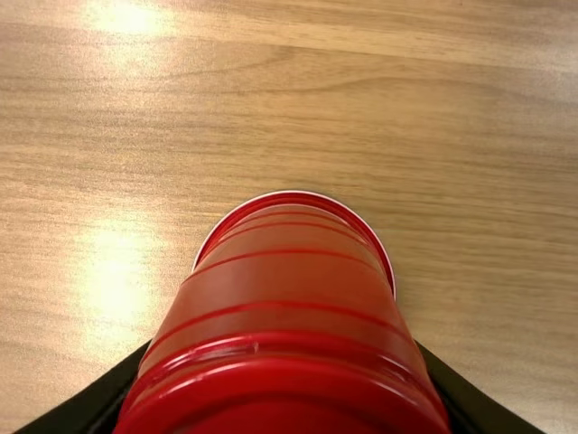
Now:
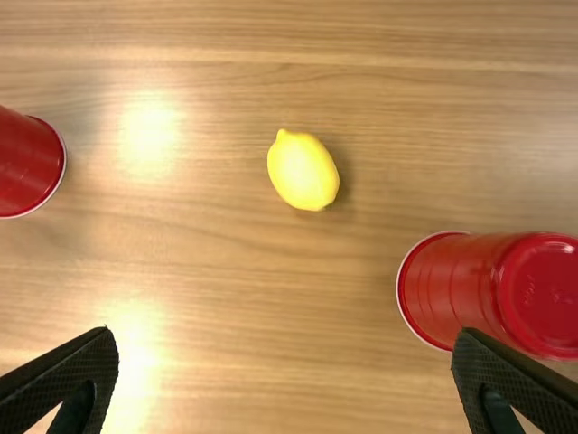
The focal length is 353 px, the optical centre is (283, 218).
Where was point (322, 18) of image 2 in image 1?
out of view
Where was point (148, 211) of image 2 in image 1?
[32, 334]
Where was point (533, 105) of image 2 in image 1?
out of view
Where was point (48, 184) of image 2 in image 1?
out of view
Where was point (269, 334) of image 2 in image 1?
out of view
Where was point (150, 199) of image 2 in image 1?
[33, 314]
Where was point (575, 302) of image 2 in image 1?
out of view
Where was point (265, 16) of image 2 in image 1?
out of view
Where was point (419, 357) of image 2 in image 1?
out of view
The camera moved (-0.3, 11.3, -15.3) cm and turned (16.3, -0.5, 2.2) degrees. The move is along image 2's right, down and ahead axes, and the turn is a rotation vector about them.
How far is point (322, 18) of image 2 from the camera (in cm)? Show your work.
Match in image 1: out of view, so can't triangulate
Depth by eye ~ 32.7 cm
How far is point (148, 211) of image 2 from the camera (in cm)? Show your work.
Match in image 1: (32, 334)
Lens distortion: small
Without the rotation = (32, 334) rotated by (-16.3, 0.5, -2.2) degrees = (5, 471)
Shift in y = 471 - 211 = 260 px
Pixels from centre = 471 - 218 = 253 px
Depth = (focal length * move down - pixels from centre * move ahead) / shift = (353 * 11.3 - 253 * (-15.3)) / 260 = (3988.9 - (-3870.9)) / 260 = 7859.8 / 260 = 30.2 cm
